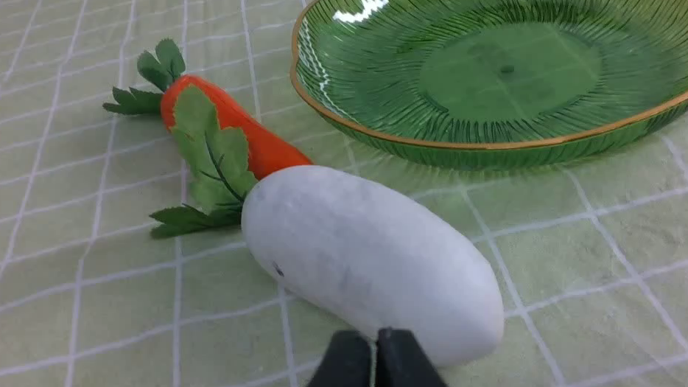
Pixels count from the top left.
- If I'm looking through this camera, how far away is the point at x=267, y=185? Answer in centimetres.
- 27.1 centimetres
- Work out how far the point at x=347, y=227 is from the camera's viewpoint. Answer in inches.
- 9.5 inches
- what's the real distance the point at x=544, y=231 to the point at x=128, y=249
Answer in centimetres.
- 20.3 centimetres
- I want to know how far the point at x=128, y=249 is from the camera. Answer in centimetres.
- 33.9 centimetres
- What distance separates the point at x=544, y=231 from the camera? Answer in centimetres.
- 29.2 centimetres
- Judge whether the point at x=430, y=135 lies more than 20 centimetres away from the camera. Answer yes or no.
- yes
